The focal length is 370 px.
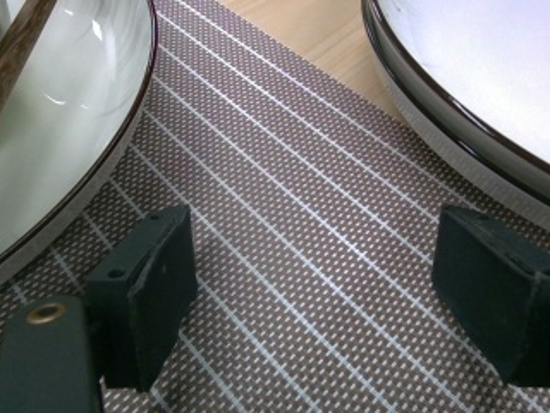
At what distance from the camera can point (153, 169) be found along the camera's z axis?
4.93 inches

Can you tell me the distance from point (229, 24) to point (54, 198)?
104mm

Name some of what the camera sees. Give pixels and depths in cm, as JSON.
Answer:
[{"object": "striped placemat", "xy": [301, 172], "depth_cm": 12.4}, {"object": "small plate", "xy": [43, 129], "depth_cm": 13.2}, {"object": "white dark-rimmed plate", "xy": [516, 85], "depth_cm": 13.4}]

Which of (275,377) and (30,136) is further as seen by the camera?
(30,136)

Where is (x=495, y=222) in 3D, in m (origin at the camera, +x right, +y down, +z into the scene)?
(0.049, 0.004, 0.082)

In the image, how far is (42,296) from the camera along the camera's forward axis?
10.1 centimetres

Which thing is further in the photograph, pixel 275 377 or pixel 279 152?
pixel 279 152

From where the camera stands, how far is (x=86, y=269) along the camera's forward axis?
10.7cm

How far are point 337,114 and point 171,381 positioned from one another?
0.336 feet

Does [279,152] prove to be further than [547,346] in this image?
Yes

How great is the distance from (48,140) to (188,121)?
0.048 m

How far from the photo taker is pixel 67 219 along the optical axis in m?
0.099

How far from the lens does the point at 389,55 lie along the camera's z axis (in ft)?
0.332

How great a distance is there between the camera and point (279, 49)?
0.156 metres

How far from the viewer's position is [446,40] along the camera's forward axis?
5.48 inches

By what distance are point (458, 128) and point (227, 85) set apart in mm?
89

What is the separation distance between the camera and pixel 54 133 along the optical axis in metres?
0.132

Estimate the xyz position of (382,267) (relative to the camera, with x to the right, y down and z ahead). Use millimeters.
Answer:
(31, 18, 108)
